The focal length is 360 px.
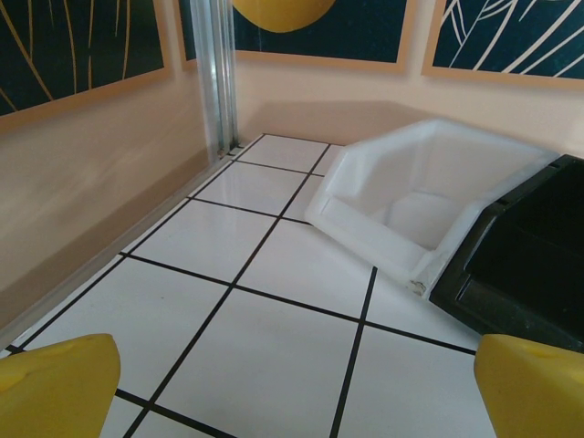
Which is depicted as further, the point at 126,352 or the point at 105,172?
the point at 105,172

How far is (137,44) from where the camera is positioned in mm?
372

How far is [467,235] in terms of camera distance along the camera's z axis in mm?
225

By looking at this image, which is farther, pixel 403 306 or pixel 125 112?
pixel 125 112

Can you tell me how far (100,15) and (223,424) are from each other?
352 millimetres

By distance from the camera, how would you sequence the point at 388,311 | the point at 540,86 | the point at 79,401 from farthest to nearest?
1. the point at 540,86
2. the point at 388,311
3. the point at 79,401

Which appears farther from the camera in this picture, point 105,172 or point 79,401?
point 105,172

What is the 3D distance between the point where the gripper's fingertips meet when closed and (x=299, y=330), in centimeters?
15.3

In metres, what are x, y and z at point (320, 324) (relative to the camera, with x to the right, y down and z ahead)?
(0.021, 0.070, 0.246)

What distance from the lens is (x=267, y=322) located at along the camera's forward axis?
0.809 feet

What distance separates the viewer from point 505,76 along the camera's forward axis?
1.324ft

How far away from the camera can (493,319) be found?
8.26 inches

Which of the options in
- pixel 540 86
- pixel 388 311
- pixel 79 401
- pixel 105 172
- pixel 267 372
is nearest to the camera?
pixel 79 401

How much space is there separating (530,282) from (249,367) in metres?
0.227

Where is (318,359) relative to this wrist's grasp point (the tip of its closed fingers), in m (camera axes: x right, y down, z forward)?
(0.016, 0.051, 0.130)

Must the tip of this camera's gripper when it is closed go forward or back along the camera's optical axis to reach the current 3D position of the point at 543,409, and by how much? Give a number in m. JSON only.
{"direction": "back", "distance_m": 0.024}

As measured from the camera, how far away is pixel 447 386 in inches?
8.25

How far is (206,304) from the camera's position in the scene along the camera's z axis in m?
0.259

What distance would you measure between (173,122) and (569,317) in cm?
44.2

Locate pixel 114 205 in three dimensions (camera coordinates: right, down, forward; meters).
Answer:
(-0.188, -0.016, 0.384)

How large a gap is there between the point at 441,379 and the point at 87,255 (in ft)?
1.097

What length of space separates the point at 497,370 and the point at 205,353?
180mm

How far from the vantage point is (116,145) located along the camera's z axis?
14.60 inches

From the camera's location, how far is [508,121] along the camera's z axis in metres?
0.425

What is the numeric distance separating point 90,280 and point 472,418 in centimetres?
27.3

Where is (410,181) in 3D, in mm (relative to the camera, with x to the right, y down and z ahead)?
(131, -44, 394)

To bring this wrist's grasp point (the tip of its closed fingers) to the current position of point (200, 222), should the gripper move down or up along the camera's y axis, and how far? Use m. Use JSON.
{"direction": "up", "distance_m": 0.033}
